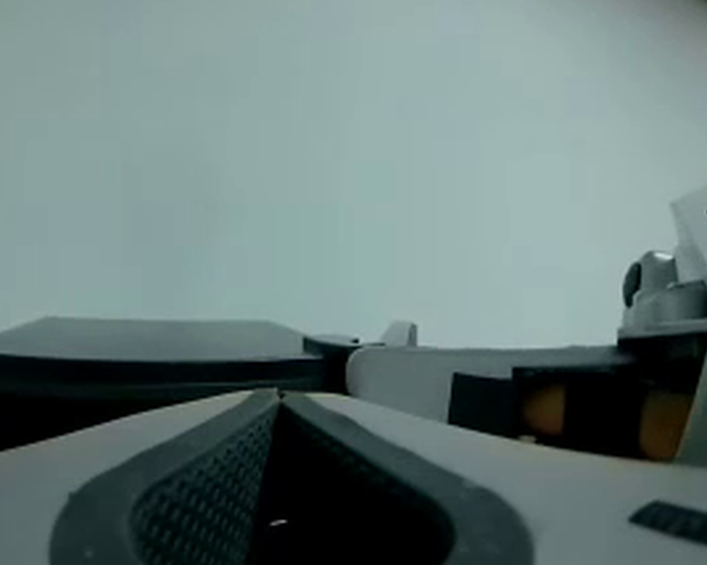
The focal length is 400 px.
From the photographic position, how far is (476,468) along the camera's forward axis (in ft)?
0.27

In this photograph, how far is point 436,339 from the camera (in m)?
1.09

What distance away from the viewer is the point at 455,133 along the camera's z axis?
1099mm

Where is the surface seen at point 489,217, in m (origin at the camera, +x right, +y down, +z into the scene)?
(0.397, -0.178, 1.147)

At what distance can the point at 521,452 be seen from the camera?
0.289ft

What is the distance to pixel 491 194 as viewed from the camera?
1151 millimetres

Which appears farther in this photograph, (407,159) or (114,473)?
(407,159)

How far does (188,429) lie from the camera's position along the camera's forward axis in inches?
3.61

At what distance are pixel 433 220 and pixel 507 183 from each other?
0.987 feet

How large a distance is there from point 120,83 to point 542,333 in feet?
4.52

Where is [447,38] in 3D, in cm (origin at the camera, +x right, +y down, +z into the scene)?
(31.8, -73.6, 109.1)

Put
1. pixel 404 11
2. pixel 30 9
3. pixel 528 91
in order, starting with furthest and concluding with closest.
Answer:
1. pixel 528 91
2. pixel 404 11
3. pixel 30 9

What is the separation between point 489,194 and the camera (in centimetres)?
114.7

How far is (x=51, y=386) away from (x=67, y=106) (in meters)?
0.76

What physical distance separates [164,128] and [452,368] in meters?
0.89

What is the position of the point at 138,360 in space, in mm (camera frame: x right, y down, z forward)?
(-181, 74, 315)

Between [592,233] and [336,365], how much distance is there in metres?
1.29

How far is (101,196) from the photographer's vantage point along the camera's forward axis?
74.6 cm

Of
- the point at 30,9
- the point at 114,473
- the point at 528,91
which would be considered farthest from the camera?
the point at 528,91

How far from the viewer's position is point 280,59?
0.89 metres

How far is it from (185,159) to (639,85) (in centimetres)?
187.6

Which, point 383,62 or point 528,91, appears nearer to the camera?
point 383,62
